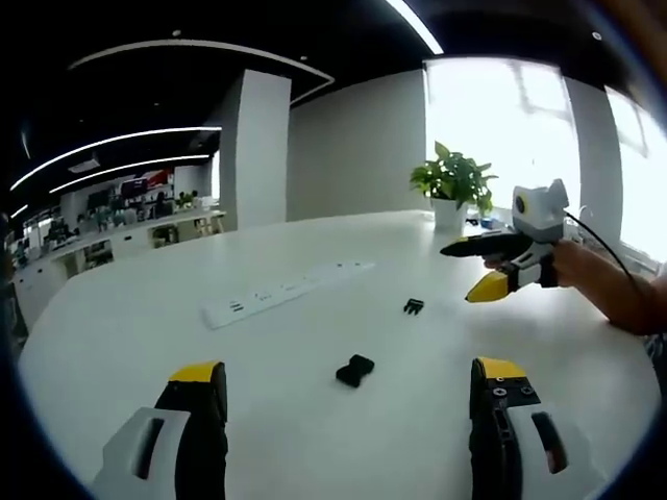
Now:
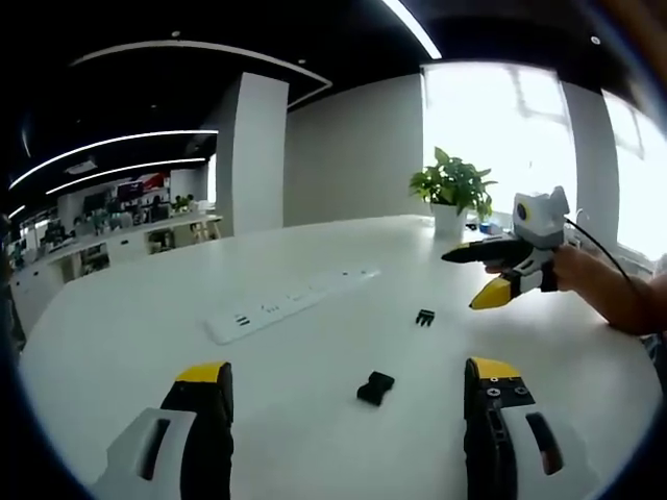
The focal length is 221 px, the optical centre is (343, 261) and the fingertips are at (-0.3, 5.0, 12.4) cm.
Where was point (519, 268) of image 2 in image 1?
[517, 261]
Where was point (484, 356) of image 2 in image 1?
[488, 355]
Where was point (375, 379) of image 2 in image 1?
[356, 361]
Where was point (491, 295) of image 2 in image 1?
[487, 288]
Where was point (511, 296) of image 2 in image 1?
[508, 290]
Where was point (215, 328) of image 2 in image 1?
[210, 314]
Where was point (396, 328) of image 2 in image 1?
[387, 318]
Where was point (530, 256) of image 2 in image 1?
[529, 250]
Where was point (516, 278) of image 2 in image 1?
[514, 272]
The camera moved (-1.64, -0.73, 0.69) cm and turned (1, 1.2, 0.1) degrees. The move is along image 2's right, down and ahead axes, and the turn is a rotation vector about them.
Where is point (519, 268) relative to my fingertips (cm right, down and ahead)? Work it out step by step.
In image 1: (517, 261)
Lens distortion: too large to triangulate
Depth ≈ 19.6 cm
Right of the camera ≈ 20.4 cm
Down from the camera ≈ 0.7 cm
Offset = (right, down, depth) − fingertips = (20.4, 0.7, 19.6) − (-0.3, 5.0, 12.4) = (20.7, -4.3, 7.2) cm
Is that point where the fingertips would close? no
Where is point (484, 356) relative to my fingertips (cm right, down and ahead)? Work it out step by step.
In image 1: (488, 355)
Lens distortion: too large to triangulate
Depth ≈ 17.2 cm
Right of the camera ≈ 13.9 cm
Down from the camera ≈ 9.4 cm
Offset = (right, down, depth) − fingertips = (13.9, 9.4, 17.2) − (-0.3, 5.0, 12.4) = (14.2, 4.4, 4.8) cm
Is that point where the fingertips would close? no
